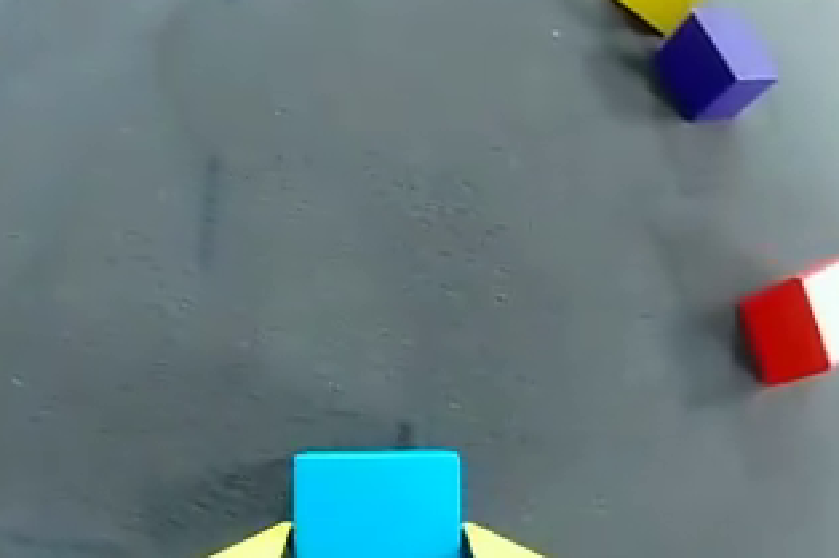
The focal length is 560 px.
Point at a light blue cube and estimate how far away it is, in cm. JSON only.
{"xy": [378, 527], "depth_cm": 9.7}
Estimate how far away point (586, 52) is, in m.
0.173
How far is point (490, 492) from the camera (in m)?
0.132
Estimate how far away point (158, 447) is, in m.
0.124
